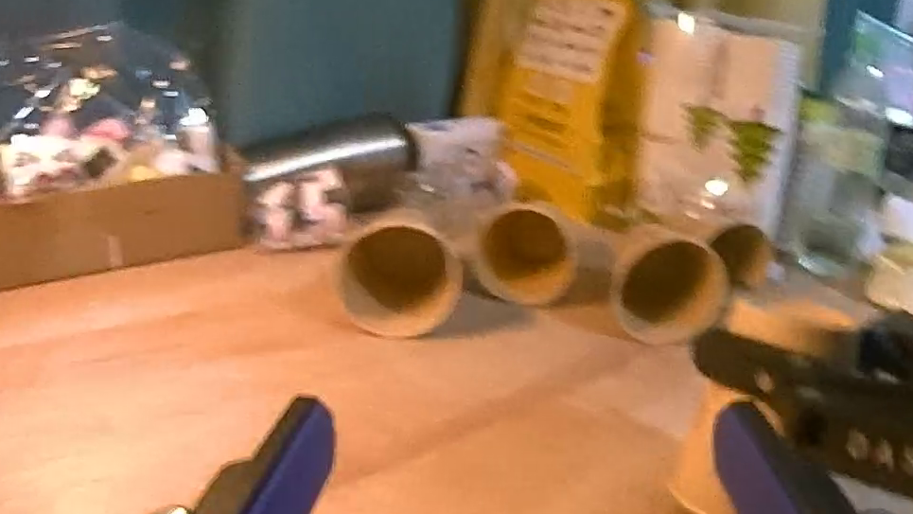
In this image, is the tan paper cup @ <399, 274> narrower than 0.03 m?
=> No
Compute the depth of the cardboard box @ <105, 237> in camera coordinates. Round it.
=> 0.34 m
